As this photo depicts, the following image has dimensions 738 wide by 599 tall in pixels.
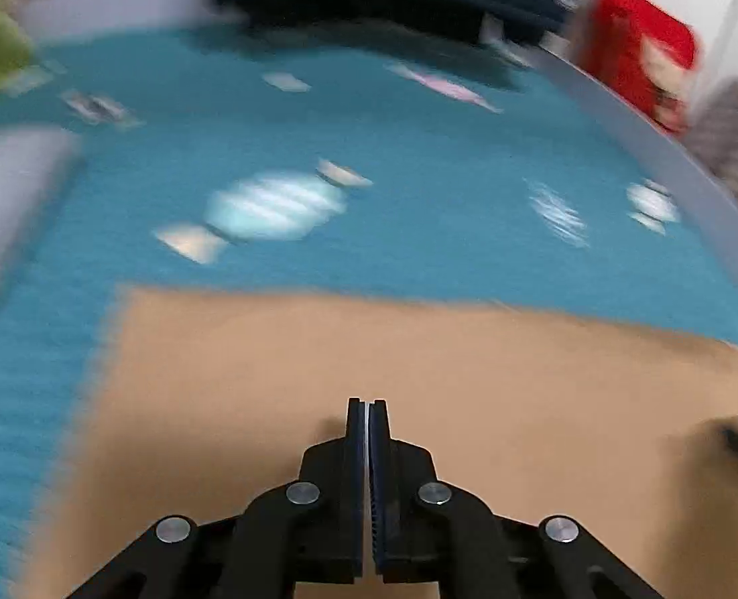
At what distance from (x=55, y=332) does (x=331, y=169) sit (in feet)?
0.850

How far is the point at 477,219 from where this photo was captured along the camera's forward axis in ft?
1.121

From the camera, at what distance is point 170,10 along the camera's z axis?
2.118 feet

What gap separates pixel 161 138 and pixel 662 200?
2.129 feet

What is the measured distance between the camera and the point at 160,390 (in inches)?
6.04

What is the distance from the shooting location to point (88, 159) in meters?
0.313

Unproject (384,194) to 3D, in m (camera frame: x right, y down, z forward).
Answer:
(0.013, -0.089, 0.340)

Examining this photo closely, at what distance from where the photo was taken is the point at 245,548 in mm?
59

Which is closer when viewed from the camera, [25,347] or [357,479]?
[357,479]

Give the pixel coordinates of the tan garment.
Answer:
(429, 360)

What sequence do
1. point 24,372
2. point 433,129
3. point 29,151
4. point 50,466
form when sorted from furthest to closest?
point 433,129
point 29,151
point 24,372
point 50,466

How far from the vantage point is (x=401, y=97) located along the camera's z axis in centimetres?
50.8

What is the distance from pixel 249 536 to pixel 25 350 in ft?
0.730

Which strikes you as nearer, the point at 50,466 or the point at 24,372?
the point at 50,466

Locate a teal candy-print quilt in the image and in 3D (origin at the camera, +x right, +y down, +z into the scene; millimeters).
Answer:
(429, 226), at (48, -59, 322)

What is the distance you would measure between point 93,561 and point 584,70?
1310mm

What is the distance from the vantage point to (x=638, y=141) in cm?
54.8

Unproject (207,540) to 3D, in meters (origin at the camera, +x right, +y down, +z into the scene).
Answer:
(-0.032, 0.047, 0.066)

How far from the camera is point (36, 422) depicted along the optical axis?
158 mm
